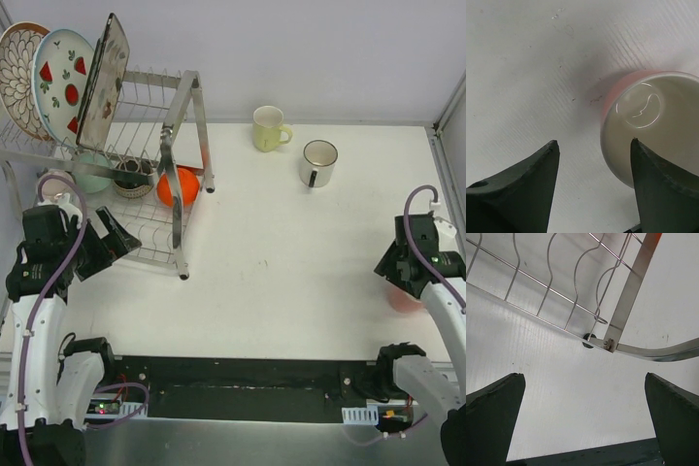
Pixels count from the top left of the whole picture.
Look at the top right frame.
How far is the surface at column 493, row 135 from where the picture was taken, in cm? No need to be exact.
25
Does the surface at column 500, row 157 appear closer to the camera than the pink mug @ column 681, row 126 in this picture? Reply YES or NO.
NO
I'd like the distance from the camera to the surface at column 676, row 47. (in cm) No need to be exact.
21
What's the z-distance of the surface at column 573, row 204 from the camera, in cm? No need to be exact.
27
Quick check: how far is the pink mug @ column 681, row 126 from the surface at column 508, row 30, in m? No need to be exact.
0.19
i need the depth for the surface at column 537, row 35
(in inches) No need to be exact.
9
